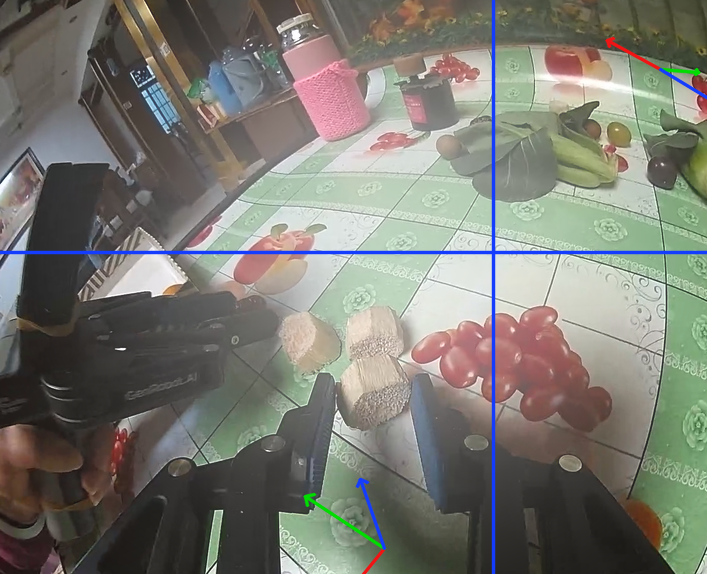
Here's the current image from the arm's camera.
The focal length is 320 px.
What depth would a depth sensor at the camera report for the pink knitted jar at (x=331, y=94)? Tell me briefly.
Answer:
Depth: 13.7 in.
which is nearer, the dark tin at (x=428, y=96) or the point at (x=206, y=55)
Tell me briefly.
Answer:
The dark tin at (x=428, y=96) is closer.
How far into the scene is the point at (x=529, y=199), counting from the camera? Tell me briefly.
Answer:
Somewhere near 7.3 in.
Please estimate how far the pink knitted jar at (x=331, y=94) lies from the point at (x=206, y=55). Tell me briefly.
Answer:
approx 76.8 in
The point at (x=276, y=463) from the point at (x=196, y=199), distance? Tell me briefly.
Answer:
Around 155.5 in.
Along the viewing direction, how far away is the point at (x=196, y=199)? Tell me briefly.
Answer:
Roughly 132.6 in from the viewpoint.
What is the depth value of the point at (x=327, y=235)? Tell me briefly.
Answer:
It's 9.6 in away.
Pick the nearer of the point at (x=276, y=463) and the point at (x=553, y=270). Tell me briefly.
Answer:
the point at (x=276, y=463)
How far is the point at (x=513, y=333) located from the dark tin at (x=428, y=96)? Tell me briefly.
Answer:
approx 10.9 in
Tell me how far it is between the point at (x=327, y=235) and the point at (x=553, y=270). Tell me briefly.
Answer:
Close to 6.5 in.
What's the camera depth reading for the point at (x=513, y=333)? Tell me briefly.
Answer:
It's roughly 5.2 in from the lens.
